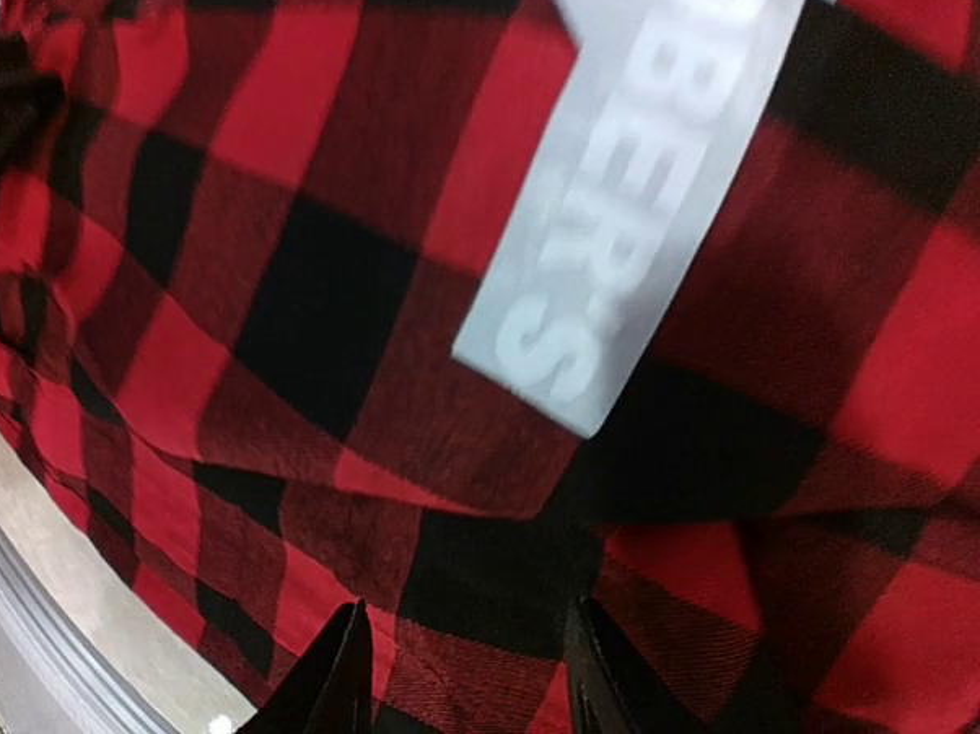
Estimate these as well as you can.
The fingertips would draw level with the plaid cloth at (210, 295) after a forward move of 5.3 centimetres.
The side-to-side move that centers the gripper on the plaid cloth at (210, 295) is 6.0 centimetres to the left.
